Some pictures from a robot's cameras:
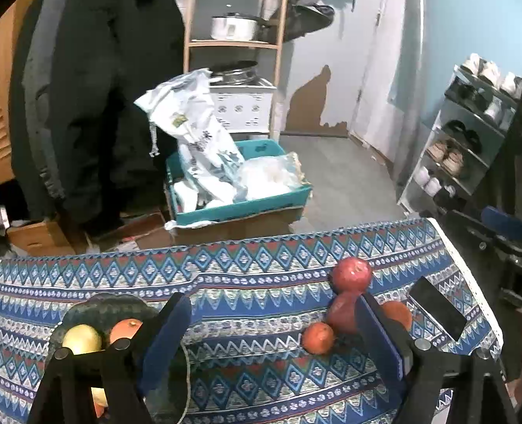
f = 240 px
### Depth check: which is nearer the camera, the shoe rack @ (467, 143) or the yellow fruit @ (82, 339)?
The yellow fruit

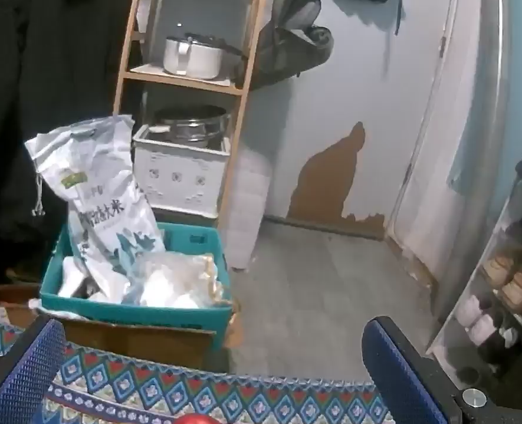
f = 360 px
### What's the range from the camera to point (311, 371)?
99.6 cm

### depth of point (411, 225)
179.0 cm

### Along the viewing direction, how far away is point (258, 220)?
129.1 cm

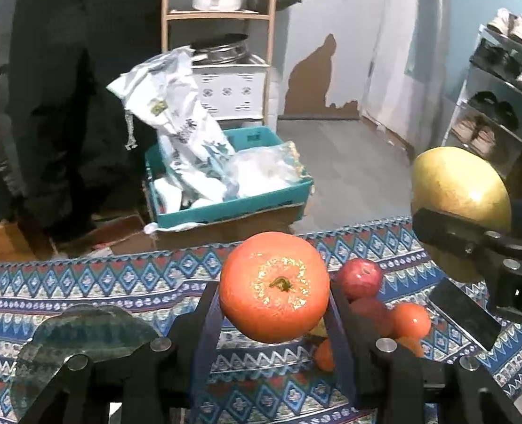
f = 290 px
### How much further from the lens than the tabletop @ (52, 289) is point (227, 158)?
31.0 cm

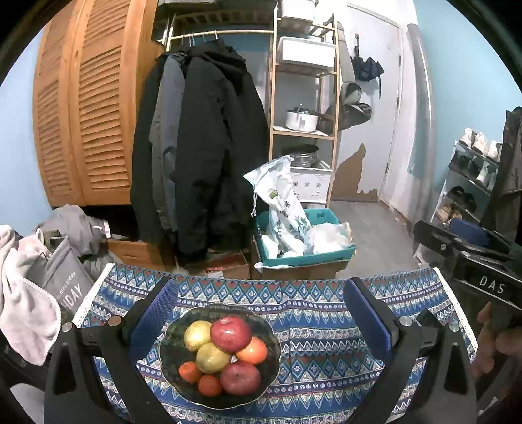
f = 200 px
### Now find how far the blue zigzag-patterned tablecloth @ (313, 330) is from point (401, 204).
177.3 cm

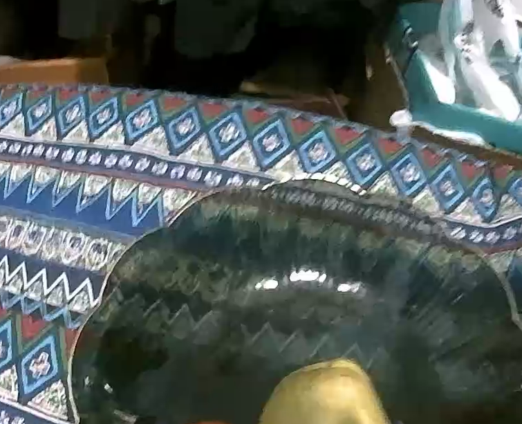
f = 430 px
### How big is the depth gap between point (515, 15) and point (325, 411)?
45.2 cm

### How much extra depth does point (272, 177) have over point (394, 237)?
6.6 cm

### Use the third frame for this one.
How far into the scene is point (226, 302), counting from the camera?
10.2 cm

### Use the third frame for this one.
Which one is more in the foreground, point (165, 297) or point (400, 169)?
Point (165, 297)

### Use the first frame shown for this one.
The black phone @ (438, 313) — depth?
33.9 cm

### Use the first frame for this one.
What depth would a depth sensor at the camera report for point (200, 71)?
51.7 cm

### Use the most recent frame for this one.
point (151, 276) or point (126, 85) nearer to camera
Point (151, 276)

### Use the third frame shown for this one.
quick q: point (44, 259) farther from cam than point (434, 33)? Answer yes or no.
No

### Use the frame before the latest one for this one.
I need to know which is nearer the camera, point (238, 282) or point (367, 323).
Point (367, 323)

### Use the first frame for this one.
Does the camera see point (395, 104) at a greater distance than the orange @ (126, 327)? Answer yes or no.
Yes

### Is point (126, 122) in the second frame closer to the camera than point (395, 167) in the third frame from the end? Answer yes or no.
Yes

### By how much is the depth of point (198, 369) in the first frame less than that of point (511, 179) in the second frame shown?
89.9 cm

